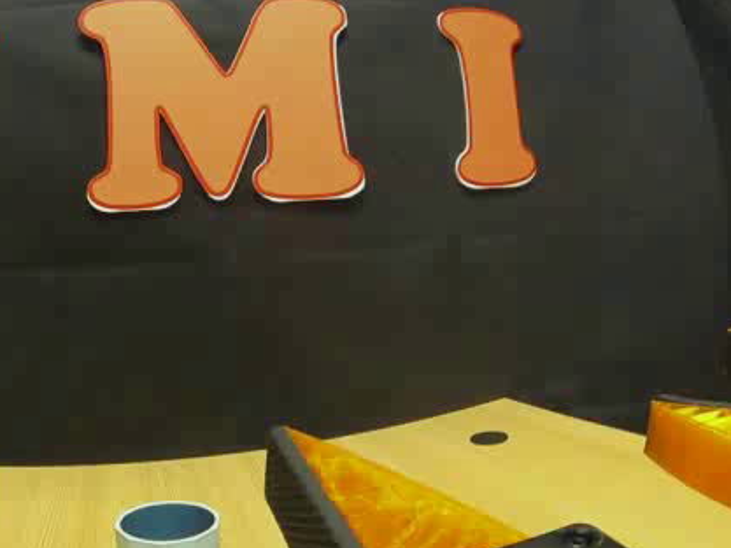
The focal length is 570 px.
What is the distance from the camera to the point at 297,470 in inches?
4.90

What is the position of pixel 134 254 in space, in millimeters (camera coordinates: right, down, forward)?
(-288, -26, 657)

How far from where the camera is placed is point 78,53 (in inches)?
23.59

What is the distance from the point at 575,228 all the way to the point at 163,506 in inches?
27.86

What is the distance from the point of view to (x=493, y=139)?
0.832 meters

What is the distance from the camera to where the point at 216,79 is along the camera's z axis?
0.673 meters

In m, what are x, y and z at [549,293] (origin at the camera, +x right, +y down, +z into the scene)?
(0.298, 0.039, 0.861)

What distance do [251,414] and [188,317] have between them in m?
0.182

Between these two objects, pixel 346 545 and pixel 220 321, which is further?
pixel 220 321

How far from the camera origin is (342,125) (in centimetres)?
75.7

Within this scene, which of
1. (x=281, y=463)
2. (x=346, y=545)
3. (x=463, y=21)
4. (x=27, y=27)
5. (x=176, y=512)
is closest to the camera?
(x=346, y=545)

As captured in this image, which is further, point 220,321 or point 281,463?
point 220,321

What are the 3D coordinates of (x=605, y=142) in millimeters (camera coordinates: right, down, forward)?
(399, -207, 812)

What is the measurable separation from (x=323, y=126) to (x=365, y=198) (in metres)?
0.126

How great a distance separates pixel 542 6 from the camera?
831 mm

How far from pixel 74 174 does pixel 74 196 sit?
0.033 metres

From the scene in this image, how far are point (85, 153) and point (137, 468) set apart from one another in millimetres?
477

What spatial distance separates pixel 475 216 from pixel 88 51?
0.620 meters

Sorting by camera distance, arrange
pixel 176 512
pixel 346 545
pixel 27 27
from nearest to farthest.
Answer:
1. pixel 346 545
2. pixel 176 512
3. pixel 27 27

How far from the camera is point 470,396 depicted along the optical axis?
89.2cm

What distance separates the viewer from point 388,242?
80.7 centimetres

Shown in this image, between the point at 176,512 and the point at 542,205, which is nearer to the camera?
the point at 176,512

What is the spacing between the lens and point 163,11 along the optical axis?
63.3 centimetres
